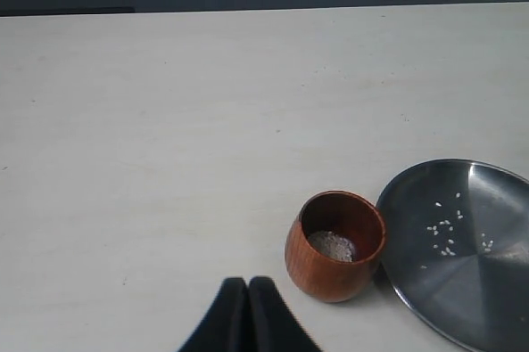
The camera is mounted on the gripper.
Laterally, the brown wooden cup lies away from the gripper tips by 66 mm right.
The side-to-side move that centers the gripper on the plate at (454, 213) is 211 mm right.
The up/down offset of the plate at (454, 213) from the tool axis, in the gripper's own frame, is 102 mm down.
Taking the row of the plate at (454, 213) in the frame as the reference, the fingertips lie below it.
